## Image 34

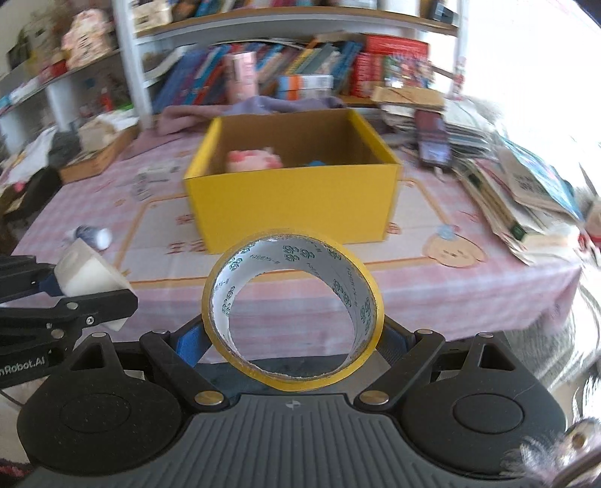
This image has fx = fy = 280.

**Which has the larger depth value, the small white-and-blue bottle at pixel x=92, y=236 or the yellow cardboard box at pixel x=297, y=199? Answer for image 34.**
the small white-and-blue bottle

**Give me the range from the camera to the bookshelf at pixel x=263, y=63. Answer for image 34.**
67.6 cm

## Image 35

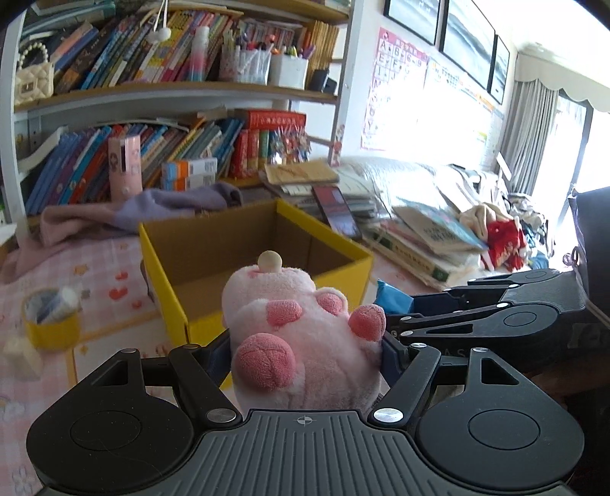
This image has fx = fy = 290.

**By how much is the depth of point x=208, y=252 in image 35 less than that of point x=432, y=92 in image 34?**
14.8 cm

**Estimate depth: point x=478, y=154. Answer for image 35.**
227.4 cm

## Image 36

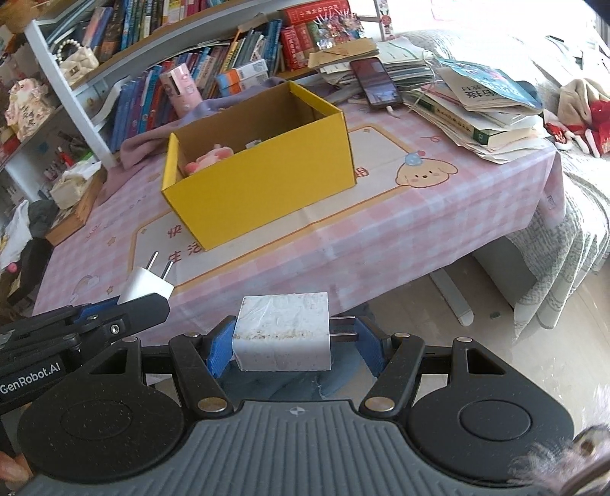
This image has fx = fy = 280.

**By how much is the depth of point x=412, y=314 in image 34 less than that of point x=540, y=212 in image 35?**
183.8 cm

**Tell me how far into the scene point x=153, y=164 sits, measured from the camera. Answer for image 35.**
63.8 cm

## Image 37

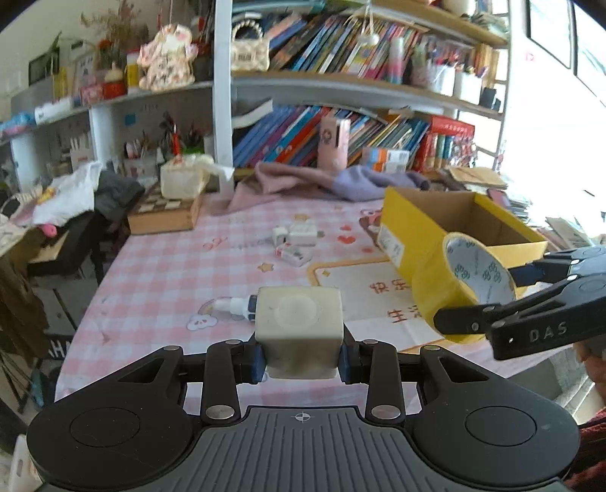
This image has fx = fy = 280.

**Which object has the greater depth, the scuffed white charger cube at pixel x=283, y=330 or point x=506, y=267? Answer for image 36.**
point x=506, y=267

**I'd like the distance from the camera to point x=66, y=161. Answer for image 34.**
64.9 cm

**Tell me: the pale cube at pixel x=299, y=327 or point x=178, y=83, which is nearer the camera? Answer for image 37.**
the pale cube at pixel x=299, y=327

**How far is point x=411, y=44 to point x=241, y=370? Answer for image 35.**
176.1 cm

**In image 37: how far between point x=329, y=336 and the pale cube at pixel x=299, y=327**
1.2 cm

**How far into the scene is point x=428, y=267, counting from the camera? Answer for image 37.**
18.9 cm

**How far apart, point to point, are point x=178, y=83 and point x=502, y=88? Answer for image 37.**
105.9 cm

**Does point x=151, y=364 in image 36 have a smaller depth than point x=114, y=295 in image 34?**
yep

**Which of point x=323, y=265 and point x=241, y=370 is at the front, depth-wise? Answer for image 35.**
point x=241, y=370

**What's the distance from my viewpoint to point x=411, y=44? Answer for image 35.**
116.3 cm

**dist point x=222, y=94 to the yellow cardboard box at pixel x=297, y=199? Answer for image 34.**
63.2 cm

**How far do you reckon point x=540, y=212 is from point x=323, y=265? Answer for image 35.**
302.3 cm

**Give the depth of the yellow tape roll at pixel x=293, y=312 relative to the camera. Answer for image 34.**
32.6 cm

